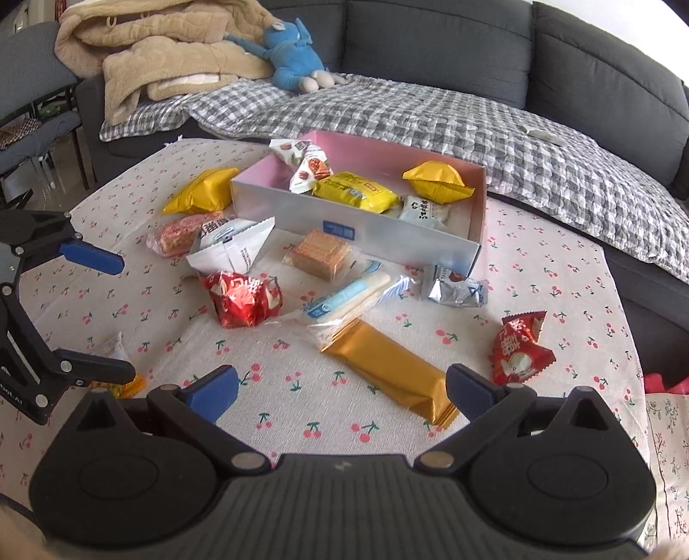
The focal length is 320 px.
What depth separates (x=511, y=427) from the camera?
6.4cm

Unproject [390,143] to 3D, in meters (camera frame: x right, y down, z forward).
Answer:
(0.067, -0.205, 0.403)

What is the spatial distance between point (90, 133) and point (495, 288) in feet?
3.894

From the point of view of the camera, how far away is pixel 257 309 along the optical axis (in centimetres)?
22.8

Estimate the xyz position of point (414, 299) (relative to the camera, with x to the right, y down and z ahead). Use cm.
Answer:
(6.1, 0.6, 26.2)

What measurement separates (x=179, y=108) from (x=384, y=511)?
2.426 feet

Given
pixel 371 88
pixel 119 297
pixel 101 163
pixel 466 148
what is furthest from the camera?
pixel 101 163

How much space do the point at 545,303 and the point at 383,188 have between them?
211mm

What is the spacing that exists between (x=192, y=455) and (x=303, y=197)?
262 millimetres

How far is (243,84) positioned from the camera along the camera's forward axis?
62.7cm

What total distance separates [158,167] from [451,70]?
30.49 inches

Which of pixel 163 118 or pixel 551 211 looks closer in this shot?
pixel 551 211

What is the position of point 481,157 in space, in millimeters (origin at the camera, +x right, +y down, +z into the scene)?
(198, -191, 395)

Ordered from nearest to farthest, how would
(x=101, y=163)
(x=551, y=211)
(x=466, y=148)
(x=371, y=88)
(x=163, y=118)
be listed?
(x=551, y=211) < (x=466, y=148) < (x=163, y=118) < (x=371, y=88) < (x=101, y=163)

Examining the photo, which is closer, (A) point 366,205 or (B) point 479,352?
(B) point 479,352

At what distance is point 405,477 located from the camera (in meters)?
0.048

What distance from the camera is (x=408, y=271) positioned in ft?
0.935

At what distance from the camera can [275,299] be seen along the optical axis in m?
0.234

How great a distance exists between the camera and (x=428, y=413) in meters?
0.180

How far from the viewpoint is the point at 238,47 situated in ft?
2.370

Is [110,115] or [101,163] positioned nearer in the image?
[110,115]

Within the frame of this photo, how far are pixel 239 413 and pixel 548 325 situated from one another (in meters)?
0.263

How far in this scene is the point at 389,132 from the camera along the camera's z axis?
0.441 m
